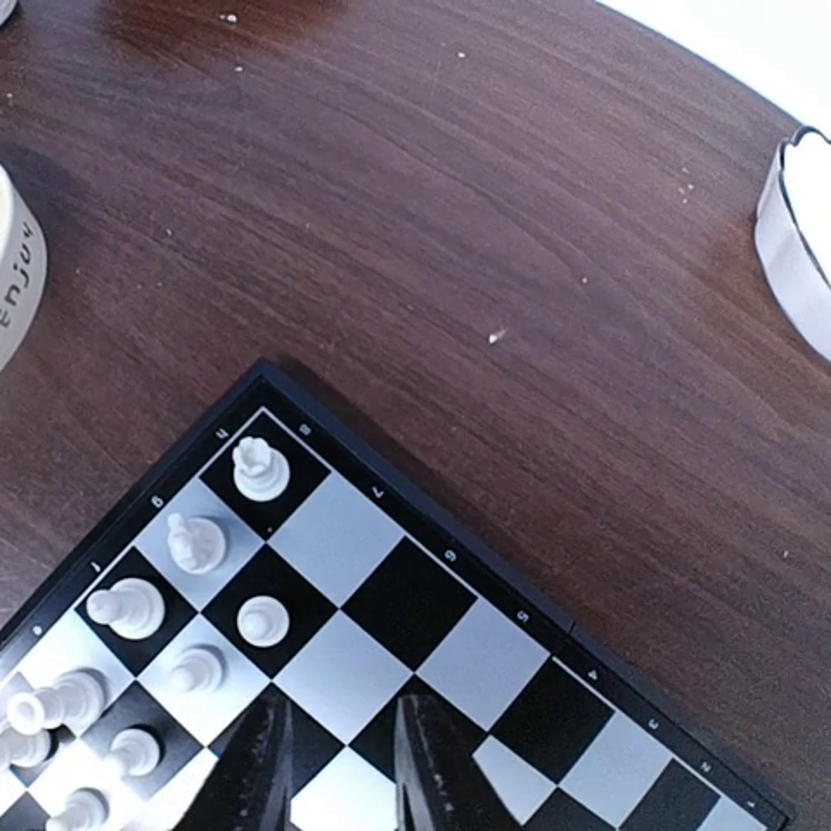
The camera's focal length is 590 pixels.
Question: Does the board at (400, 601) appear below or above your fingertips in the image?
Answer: Above

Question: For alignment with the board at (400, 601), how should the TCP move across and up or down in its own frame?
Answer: Right 0.019 m, down 0.039 m

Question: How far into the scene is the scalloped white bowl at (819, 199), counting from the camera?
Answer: Around 0.217 m

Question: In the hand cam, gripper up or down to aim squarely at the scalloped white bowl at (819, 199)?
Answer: Up

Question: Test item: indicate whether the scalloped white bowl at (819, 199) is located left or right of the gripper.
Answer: Right

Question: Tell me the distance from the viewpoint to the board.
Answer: Around 0.178 m

